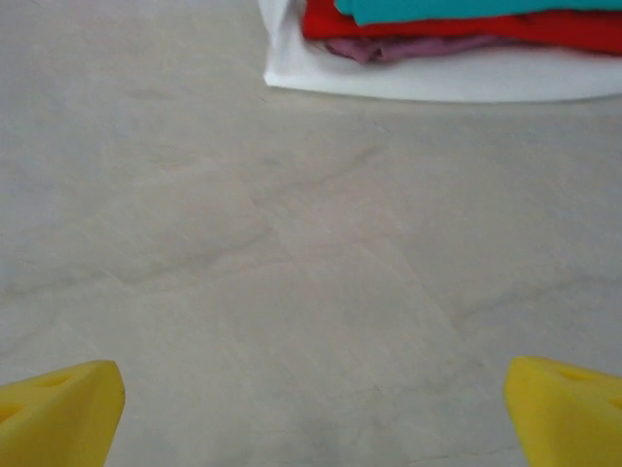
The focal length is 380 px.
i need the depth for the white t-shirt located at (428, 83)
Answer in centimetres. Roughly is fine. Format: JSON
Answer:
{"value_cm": 28}
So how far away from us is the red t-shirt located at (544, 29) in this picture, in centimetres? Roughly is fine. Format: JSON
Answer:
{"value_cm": 26}
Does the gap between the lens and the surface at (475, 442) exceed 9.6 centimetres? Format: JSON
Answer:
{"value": true}
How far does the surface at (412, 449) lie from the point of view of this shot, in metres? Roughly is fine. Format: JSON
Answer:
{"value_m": 0.18}
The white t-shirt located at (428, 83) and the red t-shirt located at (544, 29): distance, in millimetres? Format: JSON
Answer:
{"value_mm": 84}
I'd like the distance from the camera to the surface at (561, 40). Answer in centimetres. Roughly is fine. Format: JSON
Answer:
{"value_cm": 27}
